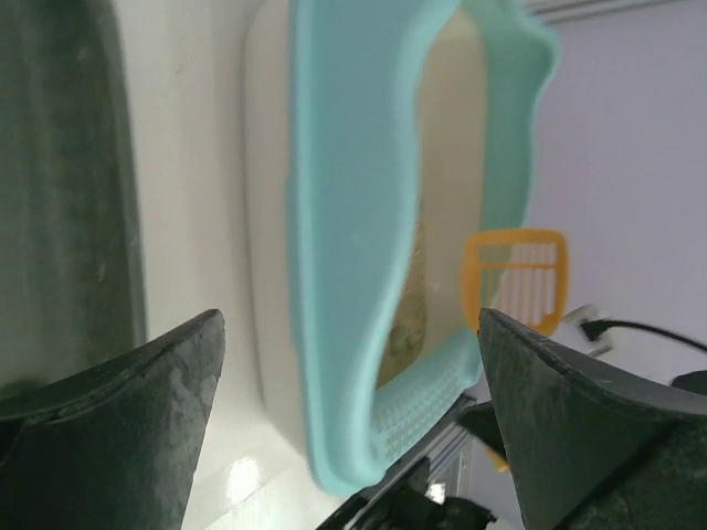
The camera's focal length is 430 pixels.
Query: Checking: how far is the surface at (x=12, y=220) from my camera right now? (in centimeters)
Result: 23.7
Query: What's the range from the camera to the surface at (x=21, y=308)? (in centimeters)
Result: 24.6
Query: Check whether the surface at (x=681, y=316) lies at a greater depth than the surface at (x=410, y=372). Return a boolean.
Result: True
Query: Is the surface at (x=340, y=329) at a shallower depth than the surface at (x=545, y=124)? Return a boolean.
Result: True
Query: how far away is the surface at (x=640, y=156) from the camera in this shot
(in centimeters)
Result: 67.1
